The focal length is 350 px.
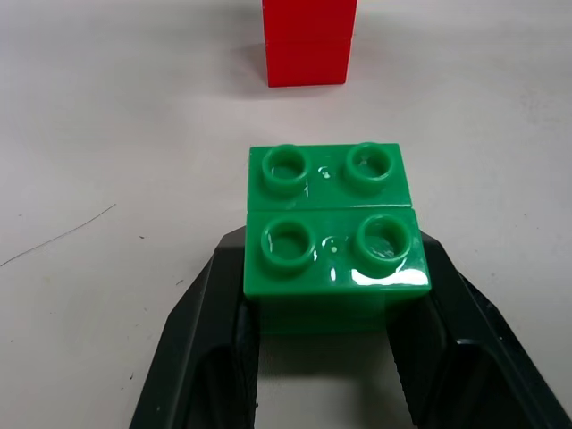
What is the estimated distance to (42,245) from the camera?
10.5cm

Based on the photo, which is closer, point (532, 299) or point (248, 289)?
point (248, 289)

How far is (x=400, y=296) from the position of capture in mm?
67

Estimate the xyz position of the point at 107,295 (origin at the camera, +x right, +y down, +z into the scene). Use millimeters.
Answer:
(-50, 22, 97)

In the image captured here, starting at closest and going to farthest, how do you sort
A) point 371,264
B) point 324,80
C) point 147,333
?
point 371,264 → point 147,333 → point 324,80

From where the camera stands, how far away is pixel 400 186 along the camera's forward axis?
0.247ft

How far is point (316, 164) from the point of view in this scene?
0.078 meters

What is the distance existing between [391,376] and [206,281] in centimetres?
4.6

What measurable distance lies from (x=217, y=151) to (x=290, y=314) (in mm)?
72

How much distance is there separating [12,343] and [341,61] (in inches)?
5.36

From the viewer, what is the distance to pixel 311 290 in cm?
6.5

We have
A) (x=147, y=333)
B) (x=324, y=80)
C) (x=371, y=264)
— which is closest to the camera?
(x=371, y=264)

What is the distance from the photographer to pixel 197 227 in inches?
4.22

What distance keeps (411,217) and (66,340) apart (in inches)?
3.59

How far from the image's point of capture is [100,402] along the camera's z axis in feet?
0.269

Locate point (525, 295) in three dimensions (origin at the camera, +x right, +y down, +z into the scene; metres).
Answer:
(0.063, 0.021, 0.092)

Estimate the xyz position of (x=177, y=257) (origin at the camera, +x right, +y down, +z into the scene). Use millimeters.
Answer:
(-31, 12, 101)

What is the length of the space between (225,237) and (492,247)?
75 mm

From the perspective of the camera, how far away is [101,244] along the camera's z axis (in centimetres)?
10.5

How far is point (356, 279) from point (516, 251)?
63 mm

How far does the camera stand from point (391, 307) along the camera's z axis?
0.235 ft

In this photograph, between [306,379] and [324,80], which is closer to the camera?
[306,379]

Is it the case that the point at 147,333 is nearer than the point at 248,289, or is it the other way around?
the point at 248,289
